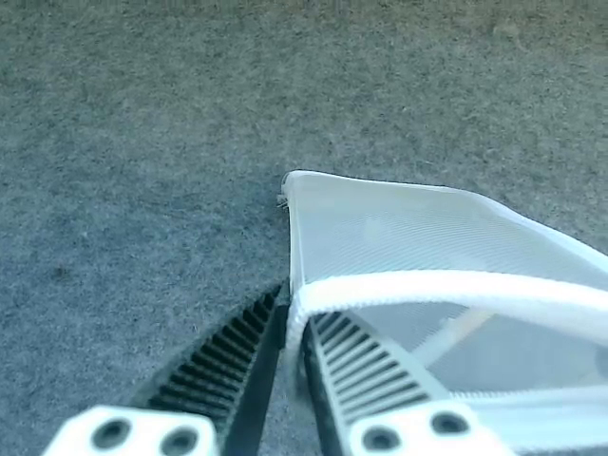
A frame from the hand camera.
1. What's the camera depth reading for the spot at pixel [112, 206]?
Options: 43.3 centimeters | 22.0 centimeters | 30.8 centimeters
30.8 centimeters
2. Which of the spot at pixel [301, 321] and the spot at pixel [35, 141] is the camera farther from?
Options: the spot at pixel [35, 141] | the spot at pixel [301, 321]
the spot at pixel [35, 141]
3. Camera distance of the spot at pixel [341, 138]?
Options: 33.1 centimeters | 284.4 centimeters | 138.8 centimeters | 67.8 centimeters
33.1 centimeters
